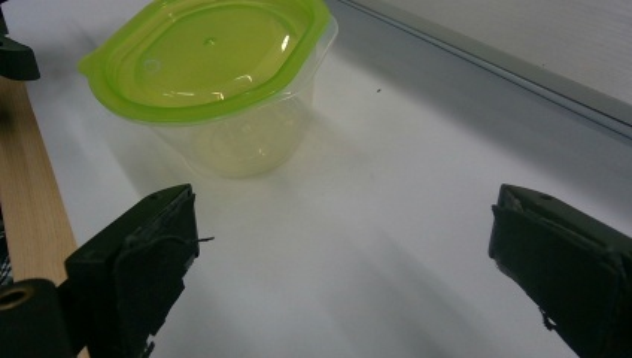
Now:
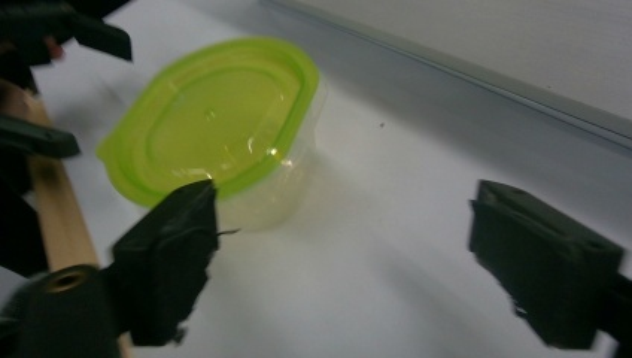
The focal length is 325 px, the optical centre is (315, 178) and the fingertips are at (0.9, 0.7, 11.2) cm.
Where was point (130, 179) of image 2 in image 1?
[114, 92]
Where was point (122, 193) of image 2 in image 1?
[102, 105]
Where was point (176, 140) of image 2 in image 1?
[168, 63]
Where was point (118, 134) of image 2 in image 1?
[105, 51]
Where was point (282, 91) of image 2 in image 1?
[289, 33]
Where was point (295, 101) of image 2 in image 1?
[301, 39]
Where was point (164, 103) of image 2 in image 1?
[159, 29]
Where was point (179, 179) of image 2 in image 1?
[168, 99]
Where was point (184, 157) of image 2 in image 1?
[175, 80]
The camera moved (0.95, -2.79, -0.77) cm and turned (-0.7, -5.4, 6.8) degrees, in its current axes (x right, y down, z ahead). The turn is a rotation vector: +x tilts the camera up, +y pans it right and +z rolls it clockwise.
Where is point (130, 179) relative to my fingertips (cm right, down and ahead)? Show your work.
In image 1: (114, 92)
Lens distortion: small
With the camera's turn undone = (114, 92) rotated by (0.7, 5.4, -6.8) degrees = (145, 114)
Disparity in y = 114 − 179 = -65 px
Pixels from centre = 114 − 178 = -64 px
Depth = (focal length × move down − pixels from centre × move ahead) / disparity = (325 × (-2.79) − (-64) × (-0.77)) / (-65) = (-906.75 − 49.28) / (-65) = -956.03 / (-65) = 14.7 cm
Right of the camera = (x − centre x) × depth / focal length = (130 − 315) × 14.7 / 325 = -8.4 cm
Down from the camera = (y − centre y) × depth / focal length = (179 − 178) × 14.7 / 325 = 0.0 cm
Offset = (right, down, depth) − fingertips = (-8.4, 0.0, 14.7) − (0.9, 0.7, 11.2) = (-9.3, -0.7, 3.5) cm
Between the fingers? no
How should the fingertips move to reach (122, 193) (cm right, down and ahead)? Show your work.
In image 1: (102, 105)
Lens distortion: small
With the camera's turn undone = (102, 105) rotated by (0.7, 5.4, -6.8) degrees = (136, 128)
Disparity in y = 128 − 193 = -65 px
Pixels from centre = 128 − 178 = -50 px
Depth = (focal length × move down − pixels from centre × move ahead) / disparity = (325 × (-2.79) − (-50) × (-0.77)) / (-65) = (-906.75 − 38.5) / (-65) = -945.25 / (-65) = 14.5 cm
Right of the camera = (x − centre x) × depth / focal length = (122 − 315) × 14.5 / 325 = -8.6 cm
Down from the camera = (y − centre y) × depth / focal length = (193 − 178) × 14.5 / 325 = 0.7 cm
Offset = (right, down, depth) − fingertips = (-8.6, 0.7, 14.5) − (0.9, 0.7, 11.2) = (-9.5, 0.0, 3.3) cm
Between the fingers? no
